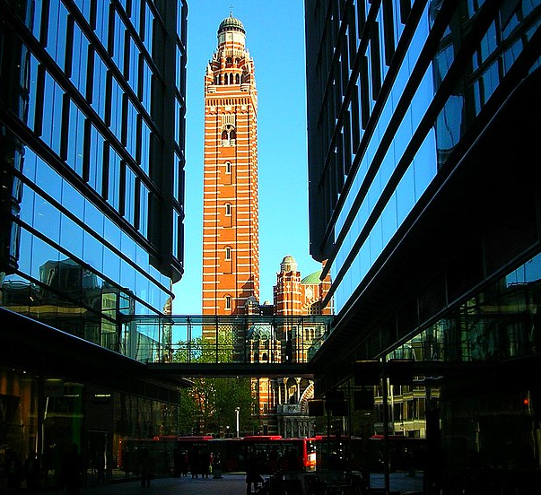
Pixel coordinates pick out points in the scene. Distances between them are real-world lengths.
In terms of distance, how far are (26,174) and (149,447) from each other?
80.8 ft

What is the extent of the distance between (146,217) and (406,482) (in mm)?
20876

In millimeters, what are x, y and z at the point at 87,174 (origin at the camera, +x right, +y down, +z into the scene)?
(-6469, -2585, 31136)

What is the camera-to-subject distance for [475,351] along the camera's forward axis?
17.6 meters

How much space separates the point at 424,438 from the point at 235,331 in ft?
83.0

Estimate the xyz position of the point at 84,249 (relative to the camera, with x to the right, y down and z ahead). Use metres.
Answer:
(-6.59, 0.08, 31.25)

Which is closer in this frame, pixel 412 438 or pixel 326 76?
pixel 412 438

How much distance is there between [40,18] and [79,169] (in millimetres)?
5794

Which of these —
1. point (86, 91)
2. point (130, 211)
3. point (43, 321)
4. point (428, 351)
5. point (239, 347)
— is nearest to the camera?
point (428, 351)

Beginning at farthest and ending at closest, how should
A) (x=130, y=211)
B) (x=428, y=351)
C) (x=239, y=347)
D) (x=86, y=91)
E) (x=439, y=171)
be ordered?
(x=239, y=347) → (x=130, y=211) → (x=86, y=91) → (x=428, y=351) → (x=439, y=171)

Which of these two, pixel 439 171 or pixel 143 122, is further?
pixel 143 122

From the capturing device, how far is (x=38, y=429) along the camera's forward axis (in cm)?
3000

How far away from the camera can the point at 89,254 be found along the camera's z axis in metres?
31.9

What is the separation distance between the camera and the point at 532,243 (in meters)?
13.7

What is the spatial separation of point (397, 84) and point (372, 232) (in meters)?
5.97

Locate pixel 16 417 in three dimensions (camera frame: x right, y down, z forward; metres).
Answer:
(-8.17, 5.47, 28.36)

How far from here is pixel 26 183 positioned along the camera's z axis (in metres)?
25.0

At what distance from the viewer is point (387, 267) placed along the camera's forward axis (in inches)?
819

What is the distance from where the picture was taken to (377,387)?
101 feet

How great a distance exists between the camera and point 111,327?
35.0m

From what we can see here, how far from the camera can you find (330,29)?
3793 cm

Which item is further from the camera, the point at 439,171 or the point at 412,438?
the point at 412,438

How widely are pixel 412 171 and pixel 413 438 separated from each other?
7918 millimetres
